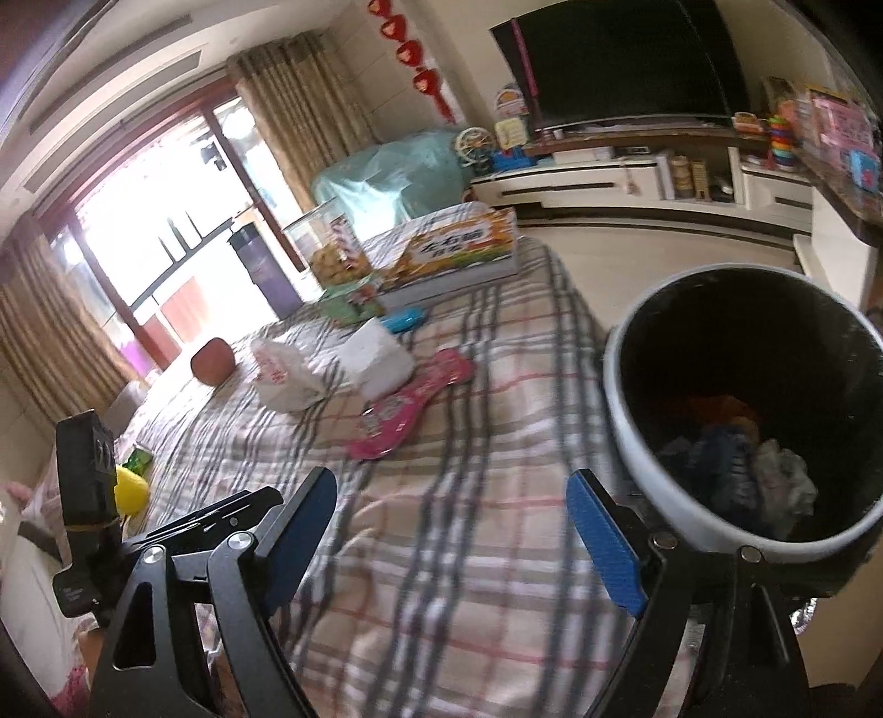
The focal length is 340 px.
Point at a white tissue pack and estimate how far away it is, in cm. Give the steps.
Pixel: (378, 356)
Endpoints: (350, 383), (398, 342)
Size in pixels = √((398 - 350)² + (383 - 342)²) = 63 px
Physical size ≈ 4.8 cm
Depth = focal length · physical size / size in pixels = 340 · 4.8 / 63 = 25.9 cm
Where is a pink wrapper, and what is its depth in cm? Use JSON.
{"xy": [411, 406], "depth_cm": 22.7}
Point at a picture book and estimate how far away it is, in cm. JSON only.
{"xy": [458, 251], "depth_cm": 37.3}
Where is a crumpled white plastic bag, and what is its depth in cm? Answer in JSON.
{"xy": [284, 375], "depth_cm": 29.2}
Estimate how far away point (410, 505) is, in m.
0.182
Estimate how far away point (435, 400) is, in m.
0.232
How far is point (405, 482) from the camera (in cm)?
19.7
